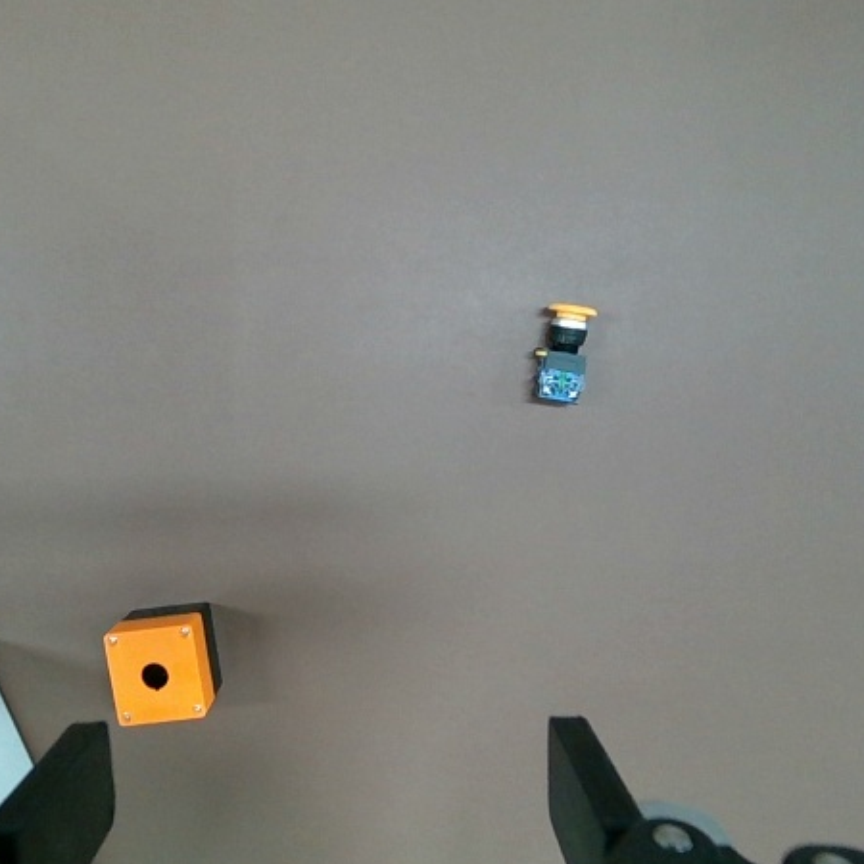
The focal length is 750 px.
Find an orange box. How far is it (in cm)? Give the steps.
Position in the image: (164, 661)
Edges: (155, 610), (170, 720)
Span in the image = √((170 − 155)² + (720 − 610)²) = 111 px
Real span ≈ 8.9 cm
Depth = focal length × real span ÷ span in the image = 750 × 8.9 ÷ 111 = 60.1 cm
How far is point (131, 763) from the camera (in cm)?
66.7
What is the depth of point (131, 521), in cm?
64.2
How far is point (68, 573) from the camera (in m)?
0.65
